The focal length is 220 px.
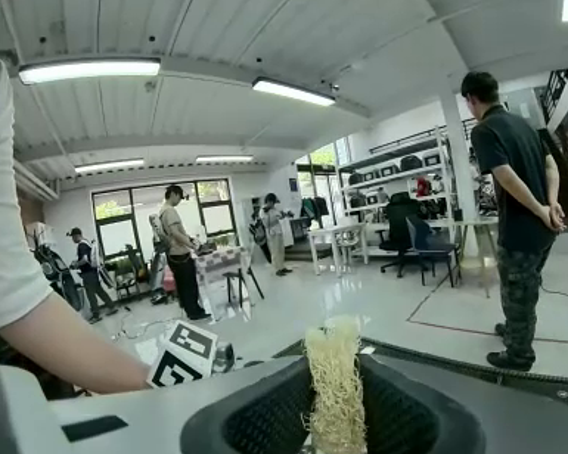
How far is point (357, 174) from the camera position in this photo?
3.80m

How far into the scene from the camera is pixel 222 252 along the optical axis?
105.25 inches

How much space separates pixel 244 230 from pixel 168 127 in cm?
294.3

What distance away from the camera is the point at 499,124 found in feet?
2.09

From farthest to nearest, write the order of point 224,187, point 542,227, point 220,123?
point 224,187 > point 220,123 > point 542,227

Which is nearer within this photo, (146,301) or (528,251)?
(528,251)

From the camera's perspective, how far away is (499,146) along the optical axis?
2.071ft

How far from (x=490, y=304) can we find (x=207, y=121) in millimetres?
4520

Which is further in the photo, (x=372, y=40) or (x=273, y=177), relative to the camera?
(x=273, y=177)

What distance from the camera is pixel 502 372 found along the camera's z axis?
0.716 ft

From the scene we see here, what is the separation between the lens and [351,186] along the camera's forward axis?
3.84 meters

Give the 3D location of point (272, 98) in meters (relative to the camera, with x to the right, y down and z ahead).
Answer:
(-0.236, -1.927, 3.191)

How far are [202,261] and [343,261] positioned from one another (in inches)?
97.58

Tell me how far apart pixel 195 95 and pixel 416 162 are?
3.24 m

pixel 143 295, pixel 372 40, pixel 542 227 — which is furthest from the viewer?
pixel 143 295

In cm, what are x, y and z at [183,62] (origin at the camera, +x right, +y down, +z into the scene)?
(-112.8, -172.3, 209.7)

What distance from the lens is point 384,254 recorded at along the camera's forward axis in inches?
136.40

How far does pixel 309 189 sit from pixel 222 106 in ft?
9.47

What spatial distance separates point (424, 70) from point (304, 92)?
70.38 inches

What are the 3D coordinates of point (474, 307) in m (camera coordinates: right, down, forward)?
(1.564, 0.668, 1.356)

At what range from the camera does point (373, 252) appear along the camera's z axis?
11.685ft

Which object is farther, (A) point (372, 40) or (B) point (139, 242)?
(B) point (139, 242)

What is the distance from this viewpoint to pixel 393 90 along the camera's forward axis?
3078 mm
